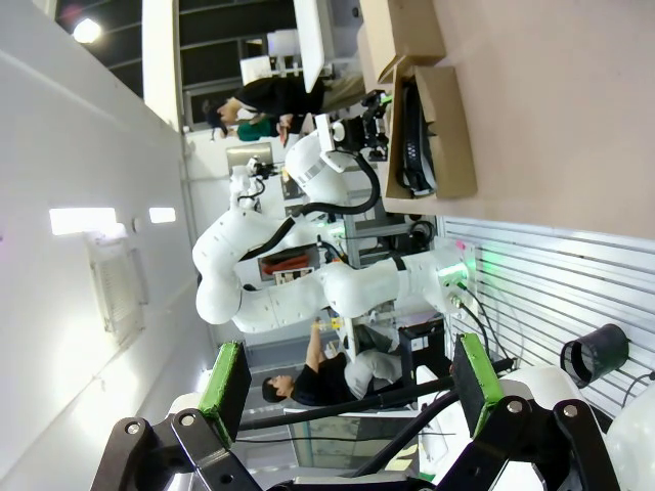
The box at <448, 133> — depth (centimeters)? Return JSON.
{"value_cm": 63.9}
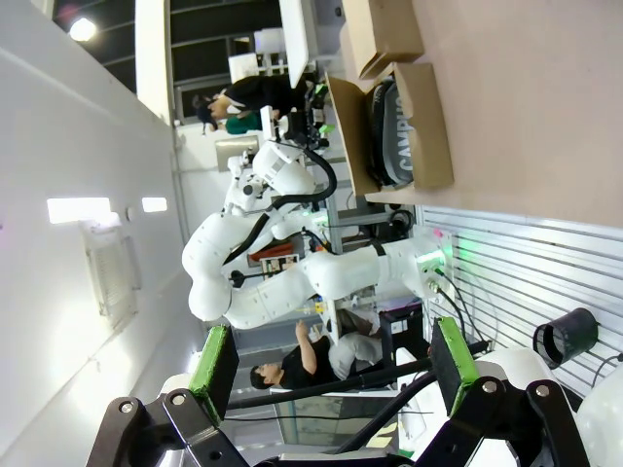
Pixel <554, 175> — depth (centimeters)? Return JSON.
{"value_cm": 38.2}
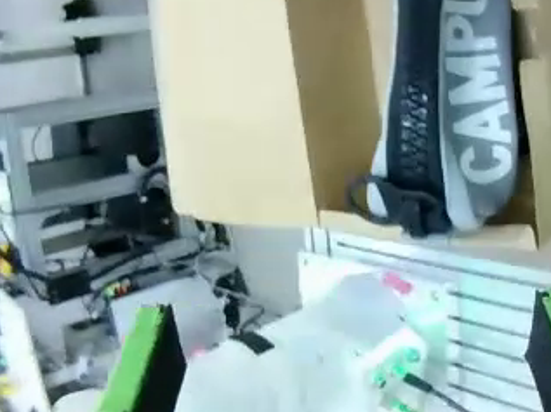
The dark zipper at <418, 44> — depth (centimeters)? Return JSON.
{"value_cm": 31.9}
